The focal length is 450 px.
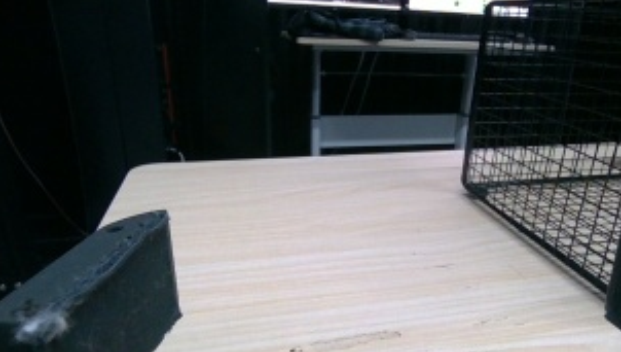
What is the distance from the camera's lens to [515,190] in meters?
0.409

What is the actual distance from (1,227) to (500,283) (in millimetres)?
1407

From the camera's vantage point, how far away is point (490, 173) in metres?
0.456

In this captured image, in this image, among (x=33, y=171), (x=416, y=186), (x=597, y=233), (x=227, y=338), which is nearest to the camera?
(x=227, y=338)

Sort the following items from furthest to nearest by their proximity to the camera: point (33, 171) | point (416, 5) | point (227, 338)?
point (416, 5) → point (33, 171) → point (227, 338)

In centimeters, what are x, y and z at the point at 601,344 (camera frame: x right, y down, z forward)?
(14.8, 8.6, 20.9)

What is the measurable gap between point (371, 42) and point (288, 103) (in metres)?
0.435

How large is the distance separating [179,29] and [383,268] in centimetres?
150.1

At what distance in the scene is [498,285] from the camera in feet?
0.862

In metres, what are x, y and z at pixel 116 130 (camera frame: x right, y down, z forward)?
(-0.542, -0.126, 1.316)

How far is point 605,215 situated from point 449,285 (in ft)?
0.624

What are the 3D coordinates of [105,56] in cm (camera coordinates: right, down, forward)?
(-54.0, -31.6, 125.5)

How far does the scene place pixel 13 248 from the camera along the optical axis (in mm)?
1311

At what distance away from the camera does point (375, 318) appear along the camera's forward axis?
0.237 meters

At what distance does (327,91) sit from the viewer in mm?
1917

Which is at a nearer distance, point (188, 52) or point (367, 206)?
point (367, 206)

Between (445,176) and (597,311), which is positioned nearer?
(597,311)

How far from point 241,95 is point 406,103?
2.432 feet

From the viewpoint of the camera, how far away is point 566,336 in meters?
0.216

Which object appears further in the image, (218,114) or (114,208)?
(218,114)

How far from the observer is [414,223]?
1.144 ft

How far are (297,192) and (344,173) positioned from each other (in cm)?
6.9

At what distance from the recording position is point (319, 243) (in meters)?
0.318
